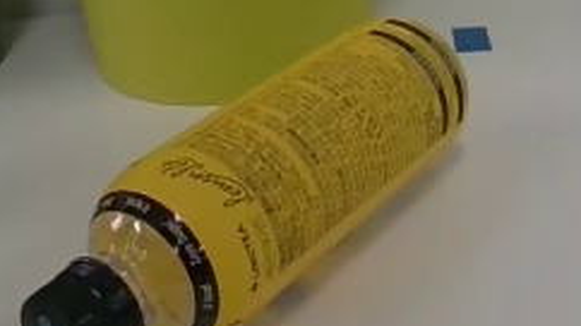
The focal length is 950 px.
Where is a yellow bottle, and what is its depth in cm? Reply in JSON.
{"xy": [214, 224], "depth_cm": 28.2}
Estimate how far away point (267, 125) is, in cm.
31.2
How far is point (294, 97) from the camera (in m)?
0.33
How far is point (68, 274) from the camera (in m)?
0.28
